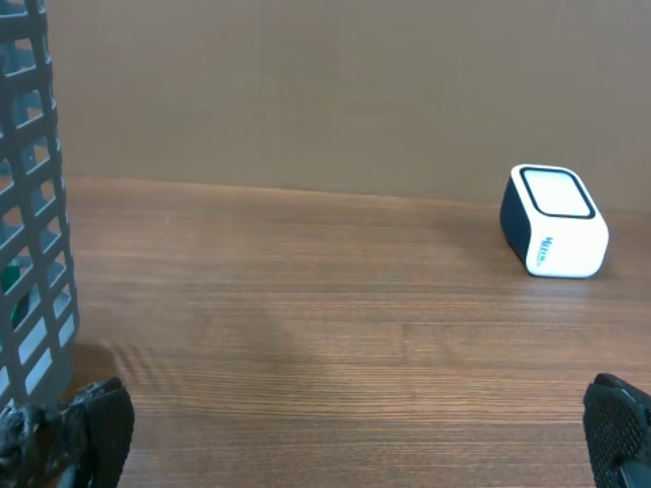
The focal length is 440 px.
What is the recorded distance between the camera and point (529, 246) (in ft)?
1.490

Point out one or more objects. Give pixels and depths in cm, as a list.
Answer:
- scanner [554, 221]: 44.5 cm

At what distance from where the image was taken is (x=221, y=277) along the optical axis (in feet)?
1.429

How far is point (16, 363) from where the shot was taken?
0.240 m

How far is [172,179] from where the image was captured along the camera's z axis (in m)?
0.628

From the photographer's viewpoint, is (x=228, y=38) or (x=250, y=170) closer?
(x=228, y=38)

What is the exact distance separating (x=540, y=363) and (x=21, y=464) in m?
0.366

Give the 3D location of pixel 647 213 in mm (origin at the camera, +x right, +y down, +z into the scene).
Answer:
(493, -47, 632)

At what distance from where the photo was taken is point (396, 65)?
54.1cm

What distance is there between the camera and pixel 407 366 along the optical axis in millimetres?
343

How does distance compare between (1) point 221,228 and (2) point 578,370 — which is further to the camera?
(1) point 221,228

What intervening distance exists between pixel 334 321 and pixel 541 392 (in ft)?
0.576

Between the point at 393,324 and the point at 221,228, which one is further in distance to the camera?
the point at 221,228

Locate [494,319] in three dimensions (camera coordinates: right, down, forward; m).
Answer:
(0.158, 0.070, 0.399)

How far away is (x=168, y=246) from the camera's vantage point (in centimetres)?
48.0

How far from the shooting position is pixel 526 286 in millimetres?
448

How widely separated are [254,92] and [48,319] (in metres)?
0.381

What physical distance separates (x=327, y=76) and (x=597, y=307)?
1.333ft
